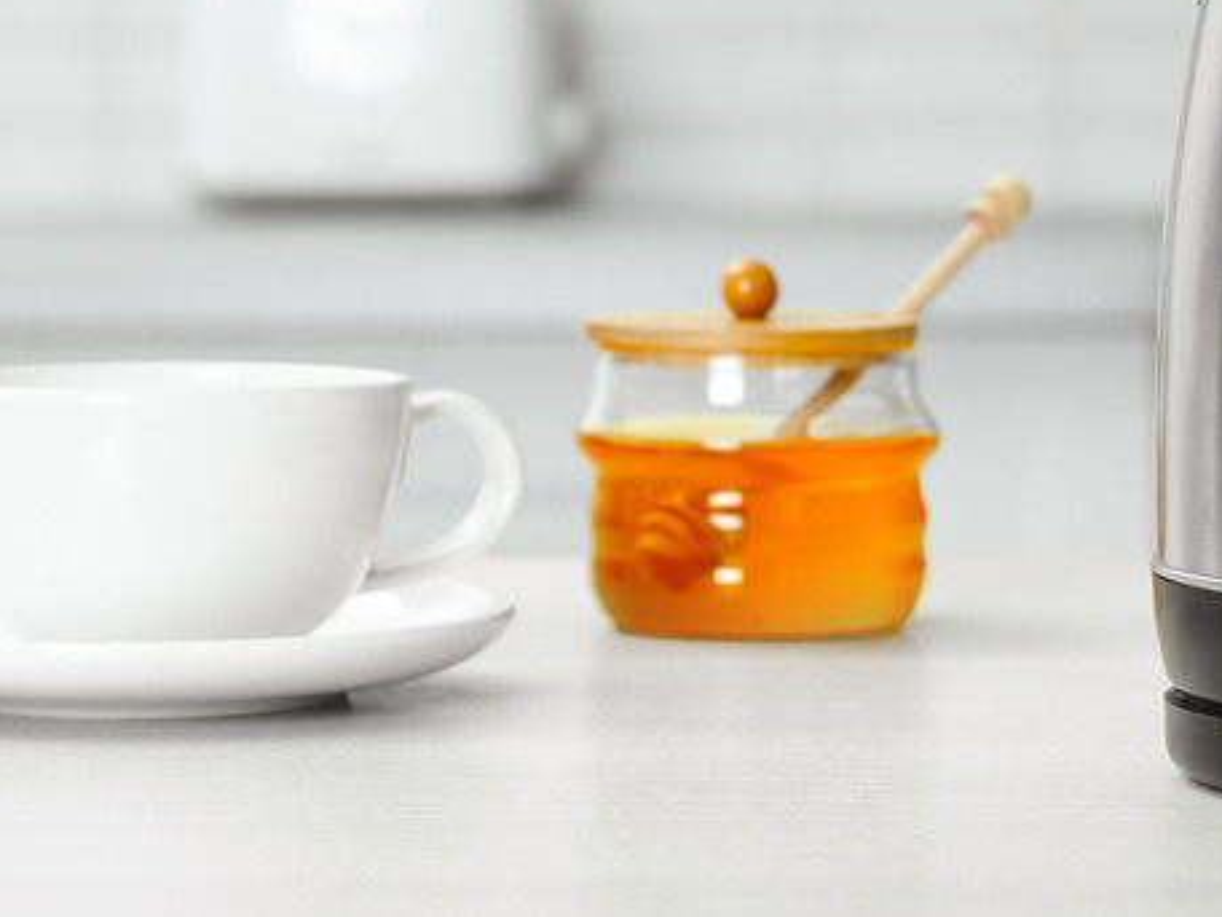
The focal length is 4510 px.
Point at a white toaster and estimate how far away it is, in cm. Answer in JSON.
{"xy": [379, 54], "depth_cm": 277.1}
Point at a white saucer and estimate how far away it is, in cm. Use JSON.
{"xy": [148, 674], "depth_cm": 100.1}
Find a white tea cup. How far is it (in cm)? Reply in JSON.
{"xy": [186, 492], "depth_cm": 101.8}
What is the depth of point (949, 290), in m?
2.42
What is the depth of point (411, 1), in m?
2.76
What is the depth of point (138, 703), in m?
1.02
